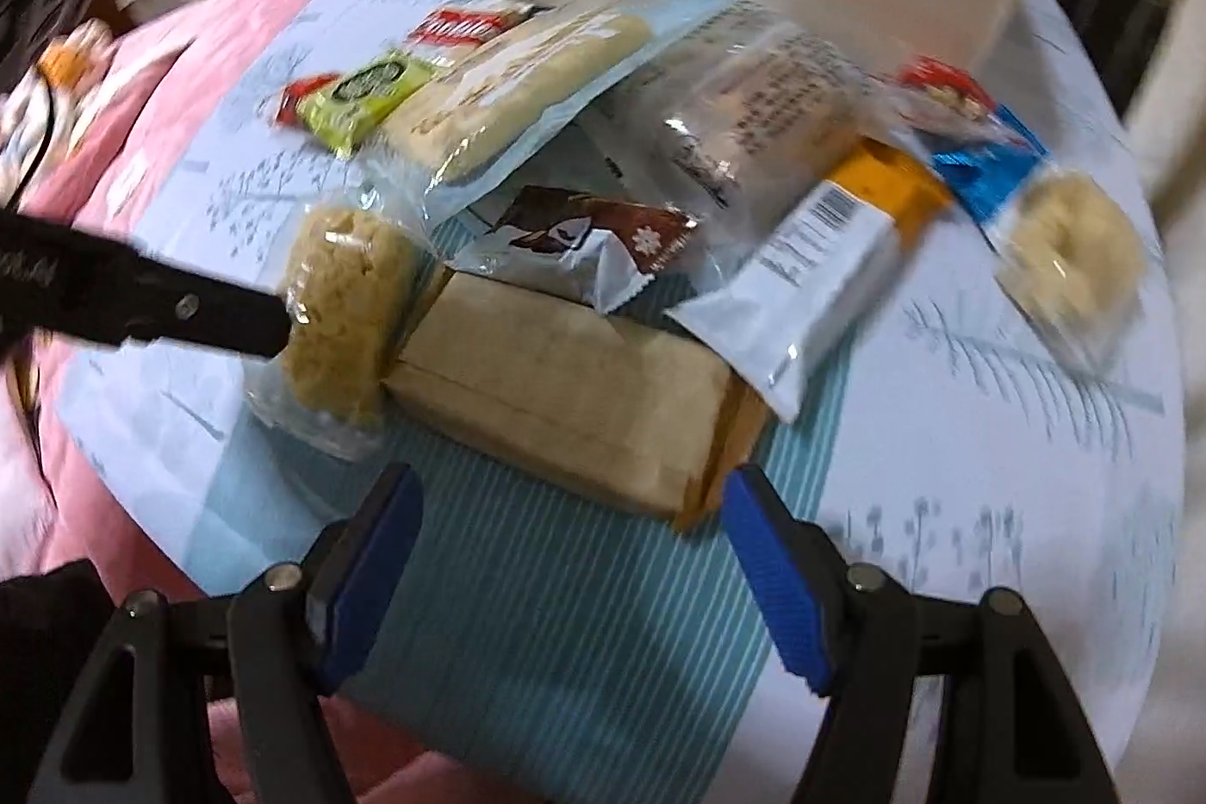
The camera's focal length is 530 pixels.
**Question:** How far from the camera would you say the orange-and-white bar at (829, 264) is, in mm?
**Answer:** 168 mm

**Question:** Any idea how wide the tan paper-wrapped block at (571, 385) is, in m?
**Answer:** 0.059 m

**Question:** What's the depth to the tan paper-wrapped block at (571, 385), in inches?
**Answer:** 6.9 in

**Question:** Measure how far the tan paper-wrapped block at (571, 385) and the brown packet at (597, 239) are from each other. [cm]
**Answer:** 5.1 cm

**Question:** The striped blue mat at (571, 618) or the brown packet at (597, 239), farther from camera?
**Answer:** the brown packet

